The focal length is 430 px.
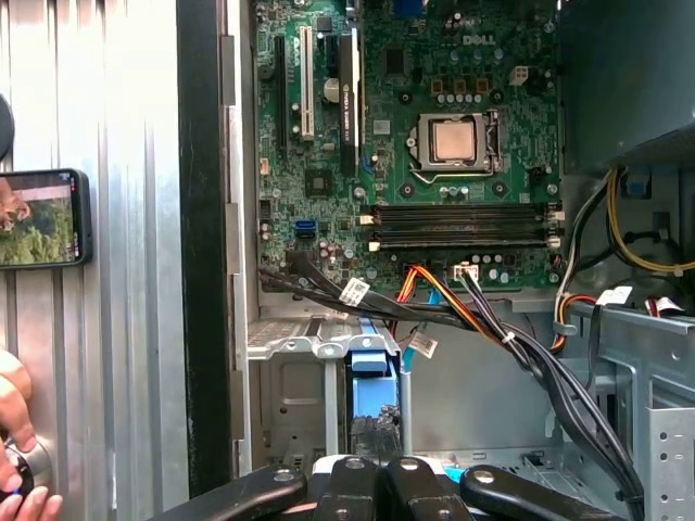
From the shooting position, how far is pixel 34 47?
0.357 metres

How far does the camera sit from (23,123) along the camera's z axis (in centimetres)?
35.6

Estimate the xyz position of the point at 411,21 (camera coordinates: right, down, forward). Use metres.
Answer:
(0.051, -0.197, 0.343)

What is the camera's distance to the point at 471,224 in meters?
0.338

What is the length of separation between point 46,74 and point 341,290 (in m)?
0.315

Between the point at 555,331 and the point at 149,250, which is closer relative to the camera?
the point at 555,331

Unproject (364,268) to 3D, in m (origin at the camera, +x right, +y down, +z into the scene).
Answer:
(0.013, 0.003, 0.343)

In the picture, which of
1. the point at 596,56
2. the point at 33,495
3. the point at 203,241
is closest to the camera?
the point at 203,241

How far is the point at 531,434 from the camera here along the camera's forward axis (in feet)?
1.211

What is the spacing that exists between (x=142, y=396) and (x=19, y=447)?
0.102m

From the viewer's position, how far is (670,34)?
0.239 m

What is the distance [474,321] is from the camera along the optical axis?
292 mm

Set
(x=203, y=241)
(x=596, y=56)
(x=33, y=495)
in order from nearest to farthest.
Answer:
(x=203, y=241) < (x=596, y=56) < (x=33, y=495)

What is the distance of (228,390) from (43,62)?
0.347 meters

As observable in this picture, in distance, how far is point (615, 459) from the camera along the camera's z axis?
0.242 meters

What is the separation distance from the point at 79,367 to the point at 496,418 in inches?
14.09

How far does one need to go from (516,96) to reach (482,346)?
0.688ft

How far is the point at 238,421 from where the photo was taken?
194 mm

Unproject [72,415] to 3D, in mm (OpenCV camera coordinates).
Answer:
(-234, 127, 360)

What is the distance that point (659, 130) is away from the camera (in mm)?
248

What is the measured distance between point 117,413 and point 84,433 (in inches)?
1.35

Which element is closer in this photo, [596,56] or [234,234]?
[234,234]

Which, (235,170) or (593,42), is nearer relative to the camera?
(235,170)
